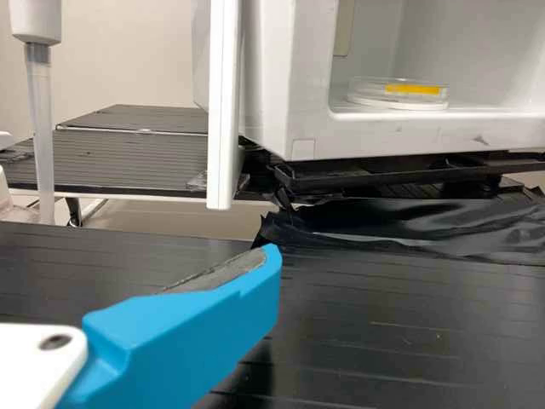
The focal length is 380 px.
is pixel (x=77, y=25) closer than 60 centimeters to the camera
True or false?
False
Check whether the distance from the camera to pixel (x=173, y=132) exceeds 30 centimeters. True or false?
True
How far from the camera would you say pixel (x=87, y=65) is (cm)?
In camera coordinates, pixel (x=87, y=65) has a depth of 82.9 centimeters.
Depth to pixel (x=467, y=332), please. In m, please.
Pixel (x=467, y=332) sits 0.194 meters from the camera.
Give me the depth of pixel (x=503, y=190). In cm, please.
In this image, the depth of pixel (x=503, y=190) is roughly 38.5 centimeters.
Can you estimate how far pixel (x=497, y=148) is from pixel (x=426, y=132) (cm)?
The segment joining pixel (x=426, y=132) and pixel (x=497, y=148) has a length of 10.0 centimeters.
